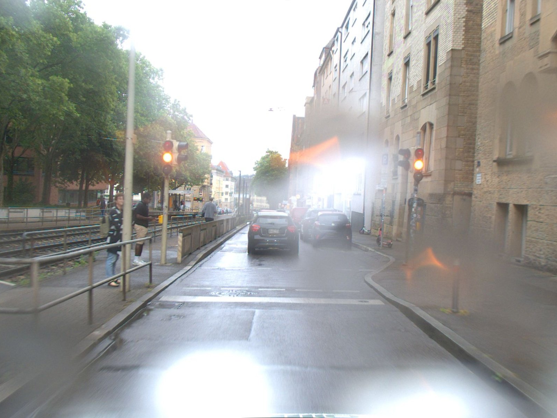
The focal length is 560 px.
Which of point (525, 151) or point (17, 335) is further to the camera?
point (525, 151)

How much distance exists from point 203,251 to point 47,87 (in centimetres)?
2156

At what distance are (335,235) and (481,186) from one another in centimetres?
777

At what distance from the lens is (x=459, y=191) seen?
20768 mm

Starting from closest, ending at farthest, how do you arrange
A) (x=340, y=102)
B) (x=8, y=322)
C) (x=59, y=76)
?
(x=8, y=322), (x=59, y=76), (x=340, y=102)

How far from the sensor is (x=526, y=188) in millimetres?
14286

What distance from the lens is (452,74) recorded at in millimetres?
20663

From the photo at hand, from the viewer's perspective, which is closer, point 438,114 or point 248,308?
point 248,308

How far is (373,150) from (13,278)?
96.5ft

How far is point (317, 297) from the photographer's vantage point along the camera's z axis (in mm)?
8926

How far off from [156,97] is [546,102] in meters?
55.9

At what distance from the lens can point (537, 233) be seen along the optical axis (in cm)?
1354

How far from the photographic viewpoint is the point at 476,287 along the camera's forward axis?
9.63 metres

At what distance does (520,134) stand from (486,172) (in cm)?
231

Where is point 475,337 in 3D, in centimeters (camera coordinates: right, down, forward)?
(202, 125, 573)

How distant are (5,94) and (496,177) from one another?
28726 millimetres

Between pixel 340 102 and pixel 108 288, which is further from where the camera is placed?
pixel 340 102

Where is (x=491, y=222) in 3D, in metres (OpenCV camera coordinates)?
(6.22, 0.38, 16.31)

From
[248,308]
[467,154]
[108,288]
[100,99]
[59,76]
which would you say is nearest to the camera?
[248,308]

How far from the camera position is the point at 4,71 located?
30573mm

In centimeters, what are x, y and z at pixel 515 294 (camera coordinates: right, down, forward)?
(375, 129, 886)

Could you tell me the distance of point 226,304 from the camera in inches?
322

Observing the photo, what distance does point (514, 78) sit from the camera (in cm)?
1537
